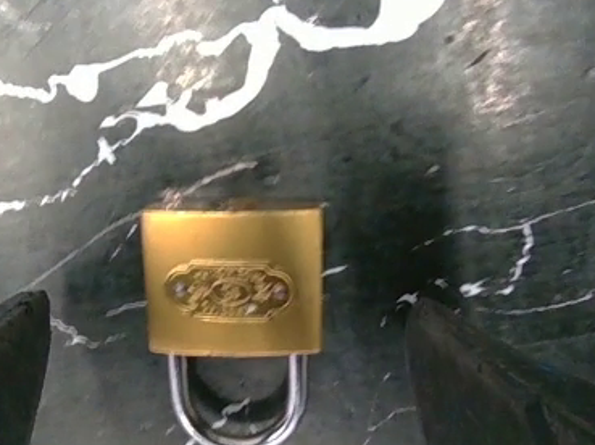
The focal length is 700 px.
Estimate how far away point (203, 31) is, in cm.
14.1
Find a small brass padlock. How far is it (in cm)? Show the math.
Pixel: (231, 250)
Opposite edges: (149, 328), (321, 328)
Size in the image = 321 − 149 = 172 px
Real size ≈ 3.5 cm
Depth = focal length × real size ÷ size in the image = 700 × 3.5 ÷ 172 = 14.2 cm
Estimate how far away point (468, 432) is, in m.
0.107
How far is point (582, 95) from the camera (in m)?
0.137
